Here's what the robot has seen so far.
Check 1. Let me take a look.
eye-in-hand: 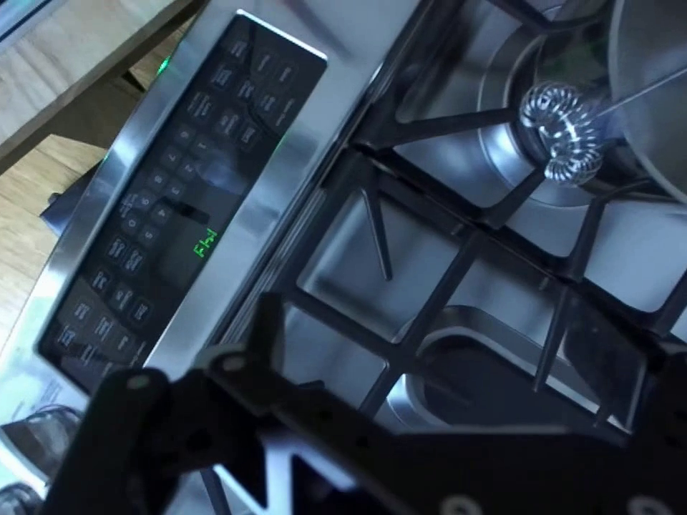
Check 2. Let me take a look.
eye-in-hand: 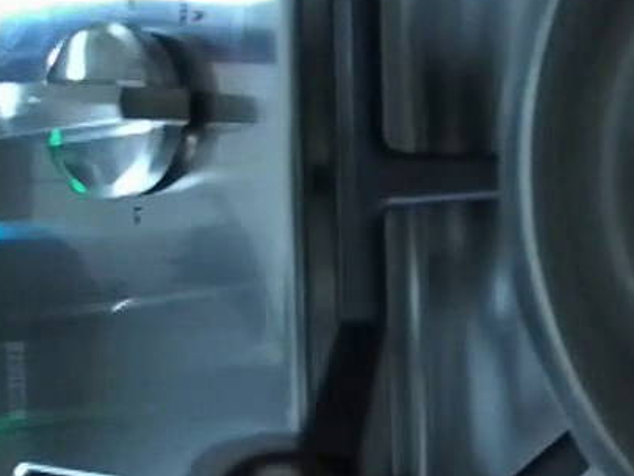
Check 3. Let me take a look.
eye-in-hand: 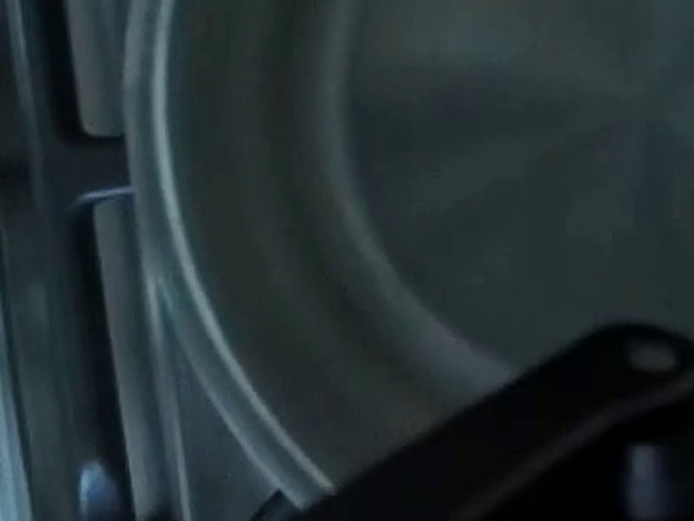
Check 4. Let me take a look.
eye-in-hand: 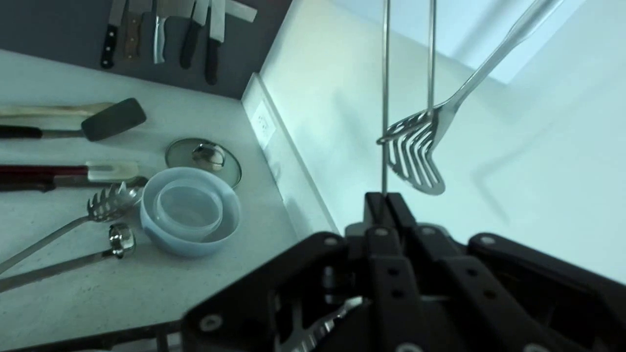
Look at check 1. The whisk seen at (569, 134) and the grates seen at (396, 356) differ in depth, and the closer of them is the whisk.
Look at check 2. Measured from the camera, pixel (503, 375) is 14 in away.
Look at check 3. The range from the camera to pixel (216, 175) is 8 in.
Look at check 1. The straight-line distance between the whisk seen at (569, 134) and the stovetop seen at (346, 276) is 7 in.
